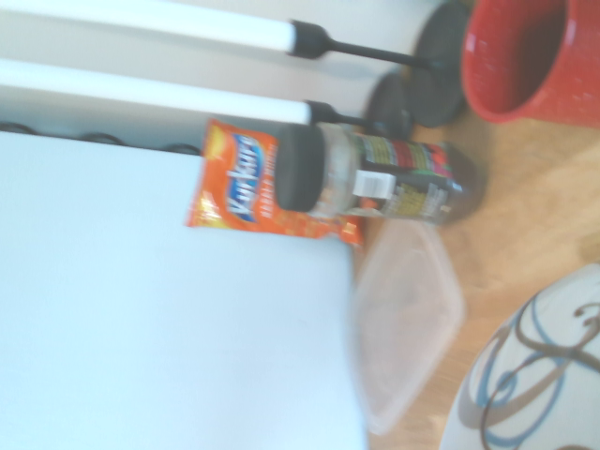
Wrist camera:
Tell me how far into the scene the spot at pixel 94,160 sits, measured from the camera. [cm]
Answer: 59.8 centimeters.
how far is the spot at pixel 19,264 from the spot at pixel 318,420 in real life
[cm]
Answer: 32.5 centimeters.
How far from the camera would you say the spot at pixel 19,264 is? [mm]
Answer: 549 millimeters.
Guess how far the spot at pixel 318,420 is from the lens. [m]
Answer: 0.561 meters.
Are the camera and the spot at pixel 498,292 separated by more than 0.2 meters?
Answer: Yes.
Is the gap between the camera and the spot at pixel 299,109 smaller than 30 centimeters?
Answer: No.
